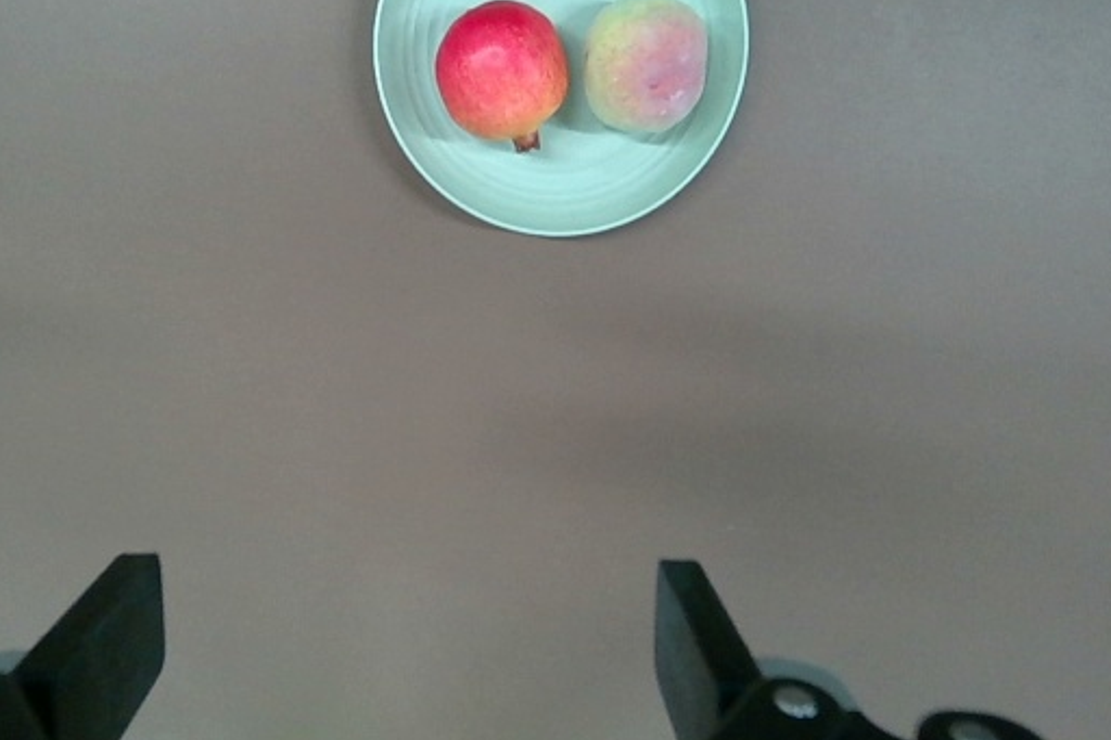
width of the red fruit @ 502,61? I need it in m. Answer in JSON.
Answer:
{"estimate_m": 0.073}
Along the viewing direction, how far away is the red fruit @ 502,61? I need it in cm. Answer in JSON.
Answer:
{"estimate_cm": 45.4}
